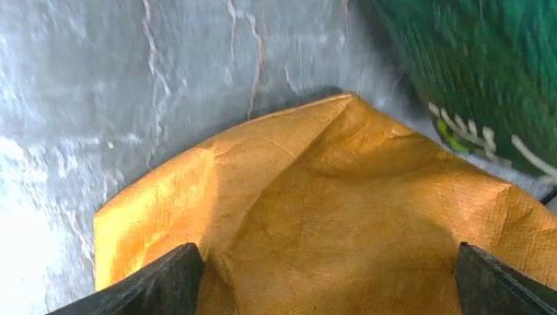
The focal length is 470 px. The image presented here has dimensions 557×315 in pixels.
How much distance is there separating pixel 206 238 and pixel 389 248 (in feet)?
0.18

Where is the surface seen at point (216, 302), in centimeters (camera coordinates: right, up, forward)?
(-1.8, -4.2, 13.5)

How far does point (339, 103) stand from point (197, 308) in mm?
85

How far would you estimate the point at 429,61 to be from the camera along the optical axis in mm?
146

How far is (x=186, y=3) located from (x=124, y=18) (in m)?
0.02

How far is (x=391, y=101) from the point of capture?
7.78 inches

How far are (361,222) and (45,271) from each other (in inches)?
4.60

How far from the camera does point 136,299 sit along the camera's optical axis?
104mm

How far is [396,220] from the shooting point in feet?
0.47

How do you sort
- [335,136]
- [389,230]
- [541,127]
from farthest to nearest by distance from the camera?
[335,136]
[389,230]
[541,127]

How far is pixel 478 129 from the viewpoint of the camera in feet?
0.50

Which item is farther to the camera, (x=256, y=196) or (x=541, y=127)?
(x=256, y=196)

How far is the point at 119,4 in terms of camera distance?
0.15 m

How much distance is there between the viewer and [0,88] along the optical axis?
0.15m

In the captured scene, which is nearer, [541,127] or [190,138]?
[541,127]

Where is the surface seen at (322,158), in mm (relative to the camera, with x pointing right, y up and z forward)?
(15, 0, 161)

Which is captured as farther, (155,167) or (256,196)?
(155,167)

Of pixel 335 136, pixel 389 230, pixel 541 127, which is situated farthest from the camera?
pixel 335 136

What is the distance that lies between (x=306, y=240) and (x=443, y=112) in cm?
6.7

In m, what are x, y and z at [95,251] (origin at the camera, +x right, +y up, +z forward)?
(-0.066, -0.034, 0.177)

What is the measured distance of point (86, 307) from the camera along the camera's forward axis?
3.87 inches

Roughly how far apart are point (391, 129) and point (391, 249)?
0.05 m

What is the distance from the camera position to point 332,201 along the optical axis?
150mm
